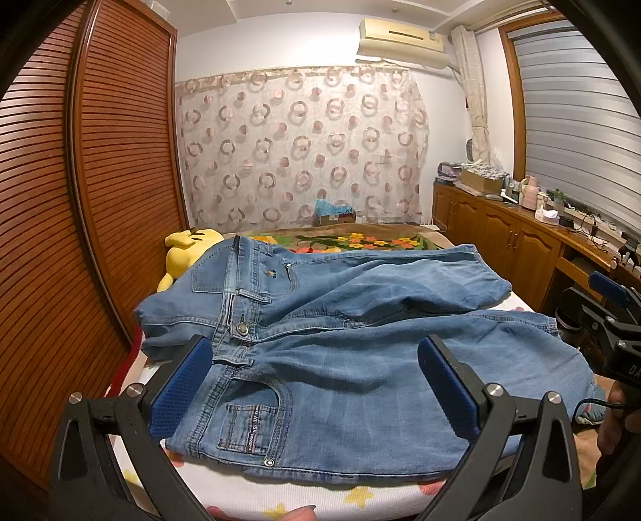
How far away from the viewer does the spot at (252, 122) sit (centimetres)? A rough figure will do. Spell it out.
One hundred seventy-nine centimetres.
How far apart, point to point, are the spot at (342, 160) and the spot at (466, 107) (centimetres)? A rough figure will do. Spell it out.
One hundred forty-five centimetres.
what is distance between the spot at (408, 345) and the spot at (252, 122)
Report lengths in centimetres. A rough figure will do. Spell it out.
Two hundred eleven centimetres.
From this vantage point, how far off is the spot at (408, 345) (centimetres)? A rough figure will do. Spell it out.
Thirty-one centimetres.
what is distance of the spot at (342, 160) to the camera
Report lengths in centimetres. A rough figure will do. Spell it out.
Two hundred centimetres.
